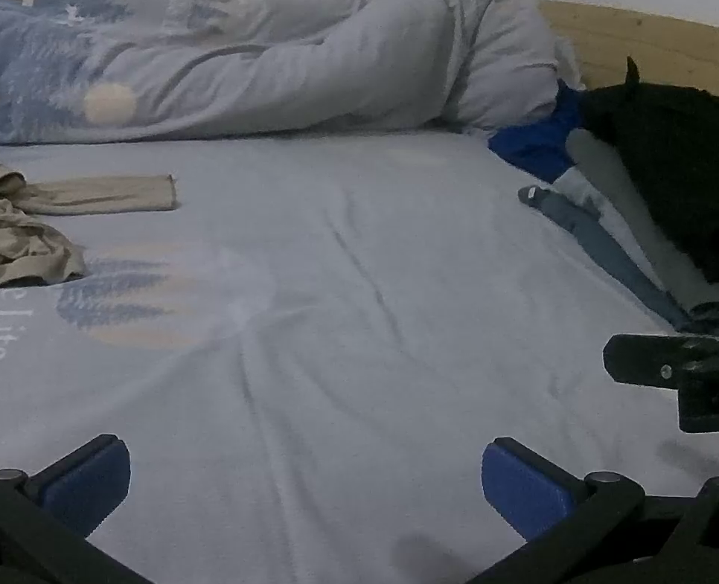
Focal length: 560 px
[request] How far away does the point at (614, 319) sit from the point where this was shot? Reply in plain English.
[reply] The point at (614, 319) is at a depth of 17.9 in.
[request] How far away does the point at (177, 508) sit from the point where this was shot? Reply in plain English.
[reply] The point at (177, 508) is at a depth of 8.6 in.
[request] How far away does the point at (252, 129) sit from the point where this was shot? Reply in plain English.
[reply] The point at (252, 129) is at a depth of 32.4 in.
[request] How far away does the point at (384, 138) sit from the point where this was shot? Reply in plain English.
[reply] The point at (384, 138) is at a depth of 37.1 in.
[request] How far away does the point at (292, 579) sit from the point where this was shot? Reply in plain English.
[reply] The point at (292, 579) is at a depth of 7.8 in.
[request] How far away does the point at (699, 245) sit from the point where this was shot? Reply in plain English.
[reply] The point at (699, 245) is at a depth of 17.0 in.
